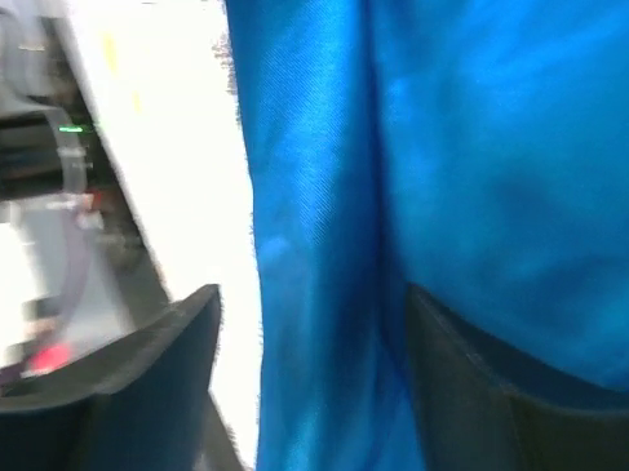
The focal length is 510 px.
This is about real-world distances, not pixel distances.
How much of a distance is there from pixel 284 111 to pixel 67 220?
42.7 centimetres

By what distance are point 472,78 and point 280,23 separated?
0.056 metres

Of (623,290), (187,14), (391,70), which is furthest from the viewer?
(187,14)

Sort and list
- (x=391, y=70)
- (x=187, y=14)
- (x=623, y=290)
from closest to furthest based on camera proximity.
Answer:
(x=623, y=290) → (x=391, y=70) → (x=187, y=14)

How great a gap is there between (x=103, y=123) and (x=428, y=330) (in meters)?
0.301

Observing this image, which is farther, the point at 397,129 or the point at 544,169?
the point at 397,129

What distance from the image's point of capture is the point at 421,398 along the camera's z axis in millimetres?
120

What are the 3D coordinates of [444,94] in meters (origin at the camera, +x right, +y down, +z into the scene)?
(0.033, -0.036, 0.128)

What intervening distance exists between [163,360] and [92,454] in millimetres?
29

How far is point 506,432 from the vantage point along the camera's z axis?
0.223ft

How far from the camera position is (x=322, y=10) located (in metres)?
0.134

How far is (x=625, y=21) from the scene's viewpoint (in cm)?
9.3

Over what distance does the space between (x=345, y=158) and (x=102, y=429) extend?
0.092m

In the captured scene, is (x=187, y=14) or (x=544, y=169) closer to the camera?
(x=544, y=169)

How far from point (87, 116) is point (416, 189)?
0.304 m

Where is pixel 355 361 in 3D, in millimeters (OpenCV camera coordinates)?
(12, 35, 141)

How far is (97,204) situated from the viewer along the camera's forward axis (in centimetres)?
38.4

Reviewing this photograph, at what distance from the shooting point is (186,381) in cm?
10.9

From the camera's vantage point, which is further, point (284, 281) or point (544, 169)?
point (284, 281)

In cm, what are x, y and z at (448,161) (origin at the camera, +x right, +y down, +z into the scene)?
(3.5, -1.9, 13.2)

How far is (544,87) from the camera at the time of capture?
10.8 cm

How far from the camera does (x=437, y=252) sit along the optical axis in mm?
142

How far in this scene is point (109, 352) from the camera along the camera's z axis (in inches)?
3.67
